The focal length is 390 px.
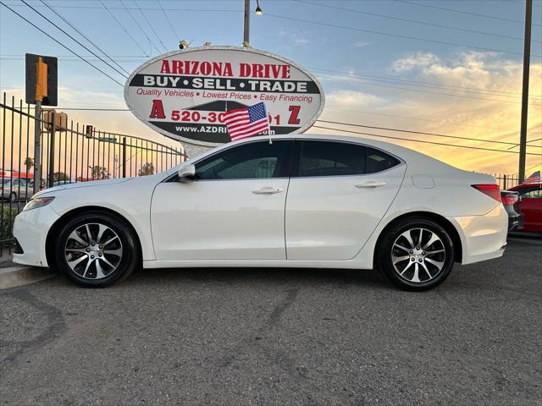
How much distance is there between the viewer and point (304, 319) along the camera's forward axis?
3.24 meters

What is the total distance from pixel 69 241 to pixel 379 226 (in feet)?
10.5

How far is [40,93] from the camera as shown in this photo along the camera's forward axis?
5.92 meters

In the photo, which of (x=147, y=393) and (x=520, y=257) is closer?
(x=147, y=393)

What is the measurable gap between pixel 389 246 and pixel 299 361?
1911 millimetres

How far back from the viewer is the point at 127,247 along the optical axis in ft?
13.0

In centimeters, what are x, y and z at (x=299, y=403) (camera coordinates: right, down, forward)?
(15, 107, 206)

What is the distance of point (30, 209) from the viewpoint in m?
4.12

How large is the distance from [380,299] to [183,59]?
7116 mm

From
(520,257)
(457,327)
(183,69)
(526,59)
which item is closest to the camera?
(457,327)

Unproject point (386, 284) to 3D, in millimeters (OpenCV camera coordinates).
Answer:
(1299, 918, 4371)

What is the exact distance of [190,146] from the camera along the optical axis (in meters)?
9.02

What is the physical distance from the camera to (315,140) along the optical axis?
14.1ft

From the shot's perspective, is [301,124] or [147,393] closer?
[147,393]

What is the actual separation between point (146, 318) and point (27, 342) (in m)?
0.83

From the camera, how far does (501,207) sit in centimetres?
421

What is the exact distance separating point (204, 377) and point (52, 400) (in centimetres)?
80

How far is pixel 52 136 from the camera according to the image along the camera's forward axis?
6098 millimetres

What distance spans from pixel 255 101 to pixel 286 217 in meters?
5.60

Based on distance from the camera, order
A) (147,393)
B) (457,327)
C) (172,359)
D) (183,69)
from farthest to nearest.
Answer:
(183,69), (457,327), (172,359), (147,393)

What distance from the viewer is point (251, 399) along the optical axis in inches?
82.4

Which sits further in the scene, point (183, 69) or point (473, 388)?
point (183, 69)

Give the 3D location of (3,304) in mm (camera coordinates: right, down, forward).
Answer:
(-2430, 920, 3537)
